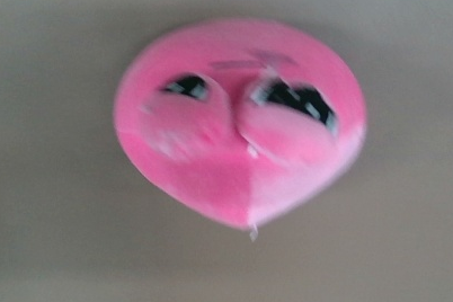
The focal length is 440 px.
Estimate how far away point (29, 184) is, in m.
0.432
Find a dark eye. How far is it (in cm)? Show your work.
Pixel: (303, 99)
Edge pixels: (263, 87), (333, 114)
Span in pixels = sqrt((333 - 263)**2 + (114 - 87)**2) = 75 px
Real span ~ 4.6 cm
Depth = focal length * real span / span in pixels = 440 * 4.6 / 75 = 27.0 cm
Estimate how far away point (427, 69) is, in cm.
38.4
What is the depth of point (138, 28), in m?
0.375
